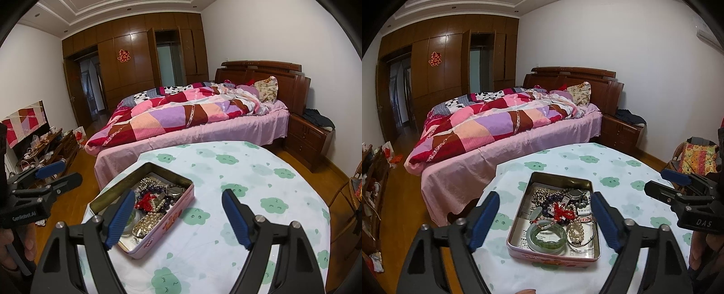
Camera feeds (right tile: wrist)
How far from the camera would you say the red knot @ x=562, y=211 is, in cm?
26.0
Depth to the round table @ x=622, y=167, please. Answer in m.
0.428
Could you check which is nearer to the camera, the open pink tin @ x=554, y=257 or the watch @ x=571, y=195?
open pink tin
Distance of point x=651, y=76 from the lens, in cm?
117.8
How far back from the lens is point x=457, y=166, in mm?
661
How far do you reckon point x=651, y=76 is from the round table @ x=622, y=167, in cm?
171.3
